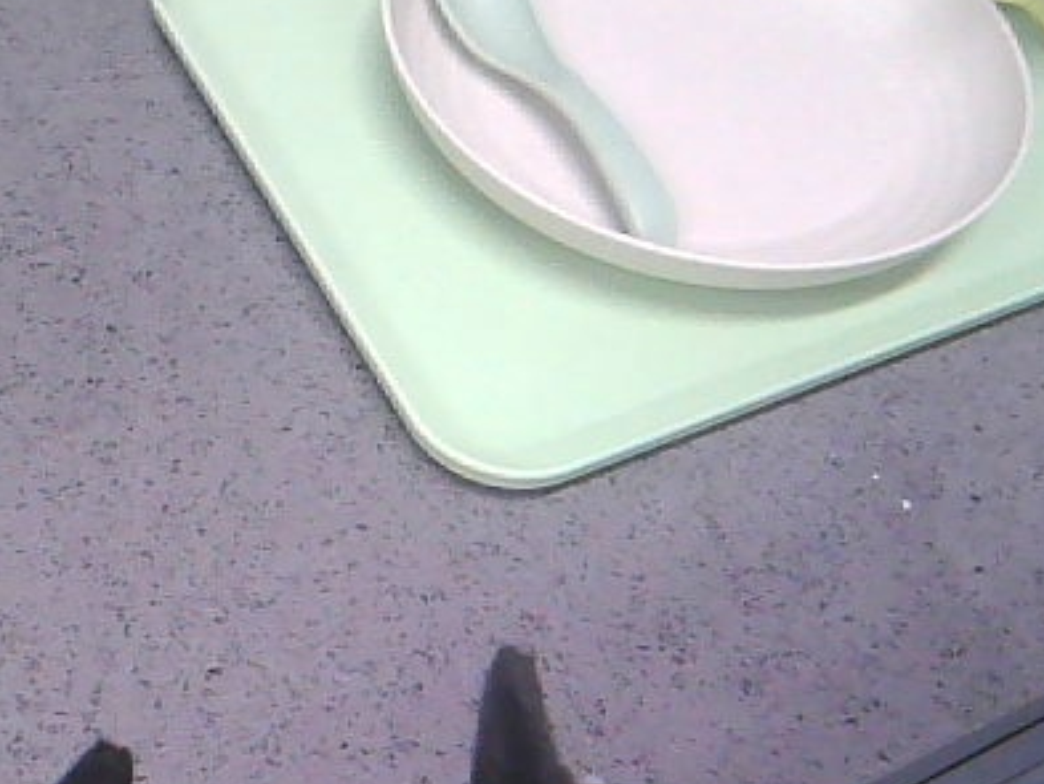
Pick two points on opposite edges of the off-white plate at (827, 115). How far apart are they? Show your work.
True span ≈ 20.4 cm
Edges: (426, 128), (1029, 128)
Span in pixels = 1029 − 426 = 603 px
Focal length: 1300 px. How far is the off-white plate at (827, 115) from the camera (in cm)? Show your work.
Depth = focal length × true span ÷ span in pixels = 1300 × 20.4 ÷ 603 = 44.0 cm
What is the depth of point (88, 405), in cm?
38.4
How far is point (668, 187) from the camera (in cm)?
44.7
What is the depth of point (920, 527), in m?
0.39
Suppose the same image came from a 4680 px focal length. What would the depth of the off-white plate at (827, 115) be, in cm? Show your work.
Depth = focal length × true span ÷ span in pixels = 4680 × 20.4 ÷ 603 = 158.3 cm
